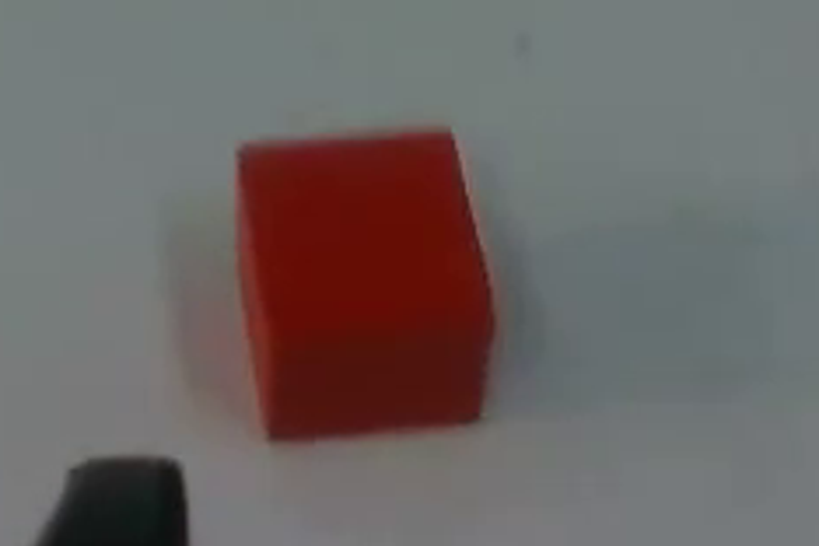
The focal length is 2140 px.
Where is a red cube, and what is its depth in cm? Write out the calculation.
Location: (355, 229)
Edge pixels: (353, 136), (378, 429)
Size in the image = √((378 − 353)² + (429 − 136)²) = 294 px
Real size ≈ 6.4 cm
Distance = focal length × real size / size in the image = 2140 × 6.4 / 294 = 46.6 cm
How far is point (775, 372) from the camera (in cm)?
49.1
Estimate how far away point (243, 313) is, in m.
0.498
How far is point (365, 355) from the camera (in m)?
0.449
